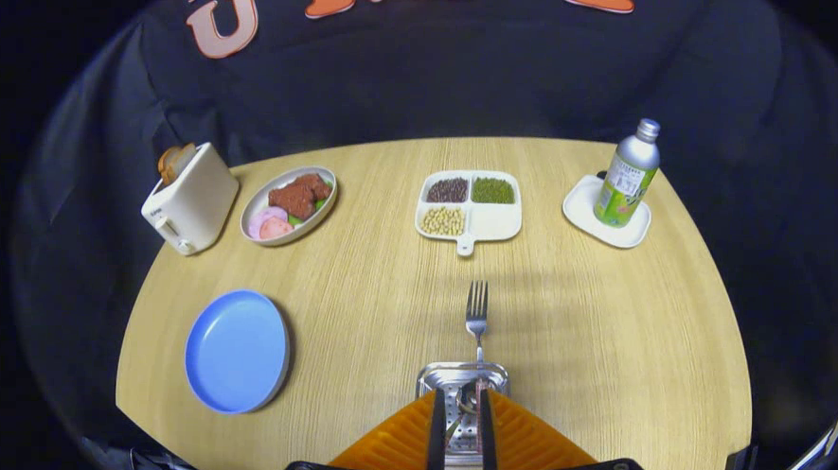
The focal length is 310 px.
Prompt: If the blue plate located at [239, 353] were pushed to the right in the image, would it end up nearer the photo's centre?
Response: yes

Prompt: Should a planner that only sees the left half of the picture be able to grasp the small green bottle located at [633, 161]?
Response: no

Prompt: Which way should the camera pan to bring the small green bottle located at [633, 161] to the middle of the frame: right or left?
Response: right

